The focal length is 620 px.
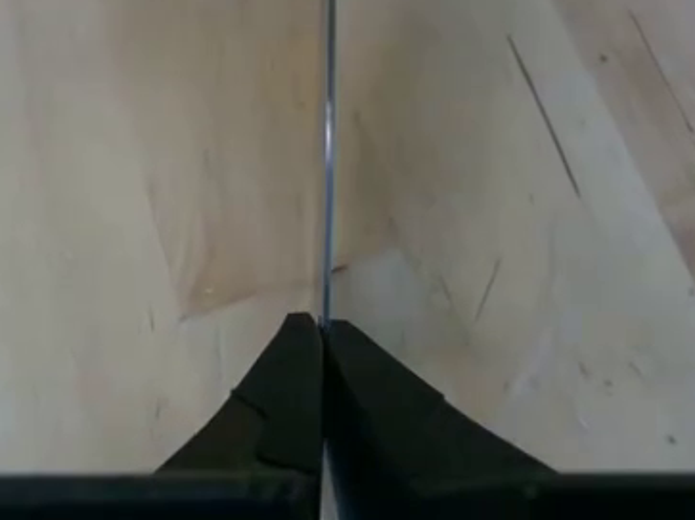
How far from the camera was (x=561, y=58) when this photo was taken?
0.103 metres

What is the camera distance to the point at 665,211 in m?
0.101

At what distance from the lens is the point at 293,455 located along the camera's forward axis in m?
0.062

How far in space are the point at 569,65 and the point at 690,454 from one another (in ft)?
0.198

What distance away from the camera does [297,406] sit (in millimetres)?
73

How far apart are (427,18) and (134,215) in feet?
0.188

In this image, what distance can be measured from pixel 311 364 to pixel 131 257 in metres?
0.034

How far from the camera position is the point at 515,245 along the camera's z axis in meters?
0.098

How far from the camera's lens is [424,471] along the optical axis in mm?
61

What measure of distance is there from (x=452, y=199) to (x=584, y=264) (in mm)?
22

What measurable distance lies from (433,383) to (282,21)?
0.063 metres

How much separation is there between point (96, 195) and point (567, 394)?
7.8 cm

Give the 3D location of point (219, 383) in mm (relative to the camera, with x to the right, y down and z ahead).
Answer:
(-19, 18, 92)

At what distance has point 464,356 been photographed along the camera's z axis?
0.095m

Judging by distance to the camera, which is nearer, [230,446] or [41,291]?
[230,446]

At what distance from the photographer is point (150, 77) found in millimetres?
103

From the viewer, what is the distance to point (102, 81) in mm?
100

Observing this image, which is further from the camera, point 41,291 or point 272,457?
point 41,291

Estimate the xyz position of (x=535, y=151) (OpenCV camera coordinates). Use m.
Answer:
(0.029, -0.017, 0.101)

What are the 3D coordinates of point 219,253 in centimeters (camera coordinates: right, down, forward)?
(-2.0, -0.1, 9.6)

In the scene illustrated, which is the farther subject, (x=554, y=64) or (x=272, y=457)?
(x=554, y=64)
